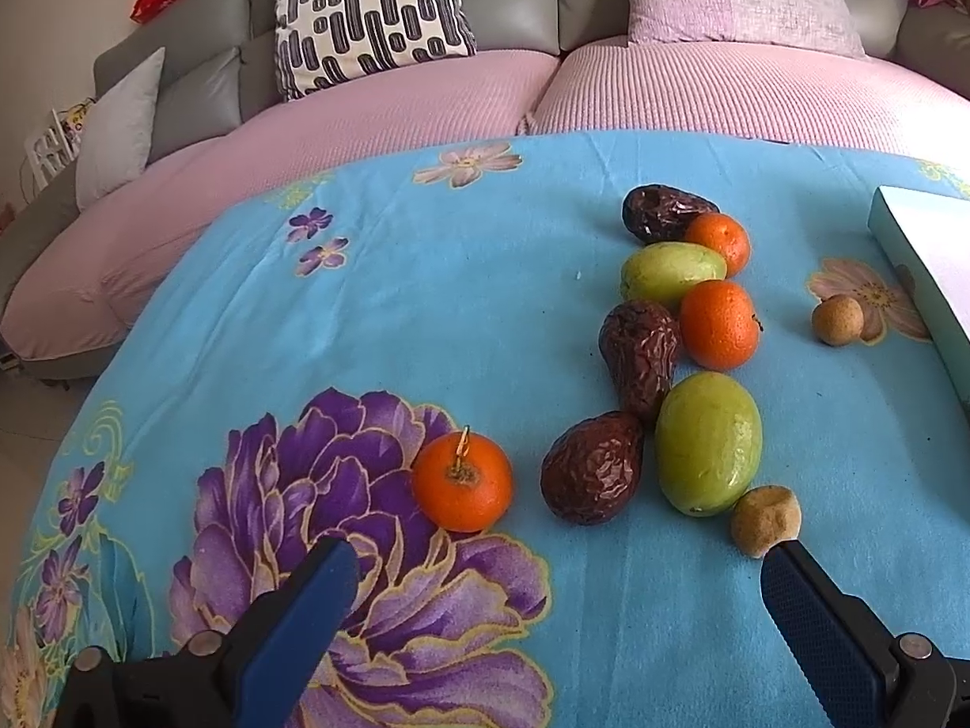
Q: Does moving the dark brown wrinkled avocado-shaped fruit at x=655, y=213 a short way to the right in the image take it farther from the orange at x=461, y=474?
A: yes
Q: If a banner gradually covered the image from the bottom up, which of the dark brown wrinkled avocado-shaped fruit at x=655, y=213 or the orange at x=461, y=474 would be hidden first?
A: the orange
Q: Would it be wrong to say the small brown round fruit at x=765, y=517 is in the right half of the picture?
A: no
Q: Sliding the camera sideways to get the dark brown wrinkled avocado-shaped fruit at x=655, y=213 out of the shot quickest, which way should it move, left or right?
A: left
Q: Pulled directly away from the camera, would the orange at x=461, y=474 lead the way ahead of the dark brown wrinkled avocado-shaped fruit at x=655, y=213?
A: no
